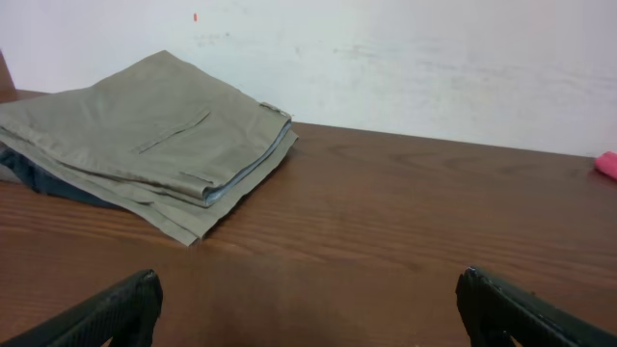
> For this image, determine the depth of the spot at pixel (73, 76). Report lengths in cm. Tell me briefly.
Maybe 57.1cm.
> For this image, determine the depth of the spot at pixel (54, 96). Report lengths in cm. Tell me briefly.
Maybe 39.7cm.
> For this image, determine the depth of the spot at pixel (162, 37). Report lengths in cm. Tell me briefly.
Maybe 53.1cm.
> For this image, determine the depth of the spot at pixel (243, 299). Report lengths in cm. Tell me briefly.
Maybe 27.1cm.
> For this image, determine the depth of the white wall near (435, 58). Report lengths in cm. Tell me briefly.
Maybe 54.0cm.
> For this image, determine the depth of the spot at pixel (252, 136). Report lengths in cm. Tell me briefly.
Maybe 42.5cm.
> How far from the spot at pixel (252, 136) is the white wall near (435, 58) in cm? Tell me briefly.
Just about 35.0cm.
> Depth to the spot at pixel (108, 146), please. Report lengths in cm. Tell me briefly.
Roughly 36.0cm from the viewpoint.
